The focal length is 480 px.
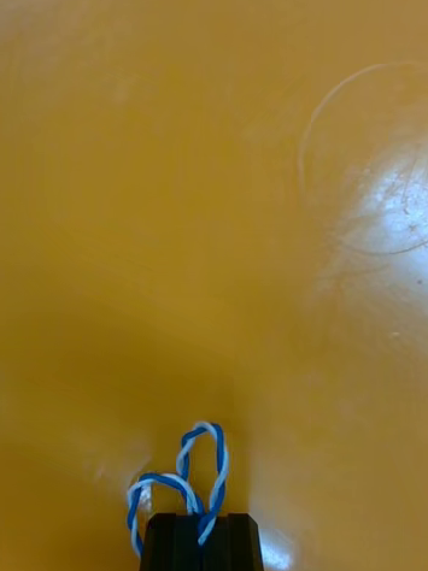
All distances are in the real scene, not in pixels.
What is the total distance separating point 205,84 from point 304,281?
0.129 ft

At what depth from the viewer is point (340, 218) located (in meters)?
0.09

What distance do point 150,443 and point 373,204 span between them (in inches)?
2.57

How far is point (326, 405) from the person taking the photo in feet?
0.33

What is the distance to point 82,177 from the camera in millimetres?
83

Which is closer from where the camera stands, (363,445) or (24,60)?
(24,60)

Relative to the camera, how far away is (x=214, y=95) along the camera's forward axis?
81 millimetres

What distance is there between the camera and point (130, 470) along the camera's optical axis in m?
0.10

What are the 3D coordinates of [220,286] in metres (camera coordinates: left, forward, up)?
(-0.001, 0.090, 0.000)

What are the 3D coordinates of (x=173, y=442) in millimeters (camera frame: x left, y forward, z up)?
(9, 99, -33)

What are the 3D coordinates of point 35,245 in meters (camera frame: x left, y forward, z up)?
(0.032, 0.086, 0.007)

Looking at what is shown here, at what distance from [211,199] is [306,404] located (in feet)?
0.15

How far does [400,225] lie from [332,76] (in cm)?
3.0

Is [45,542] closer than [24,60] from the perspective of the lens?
No

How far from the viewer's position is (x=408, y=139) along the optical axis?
0.09m

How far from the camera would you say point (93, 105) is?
0.262 ft

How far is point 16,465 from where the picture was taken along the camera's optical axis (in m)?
0.10

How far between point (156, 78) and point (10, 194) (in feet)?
0.10

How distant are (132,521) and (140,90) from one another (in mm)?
89

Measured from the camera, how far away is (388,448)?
0.10m

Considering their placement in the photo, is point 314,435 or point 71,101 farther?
point 314,435
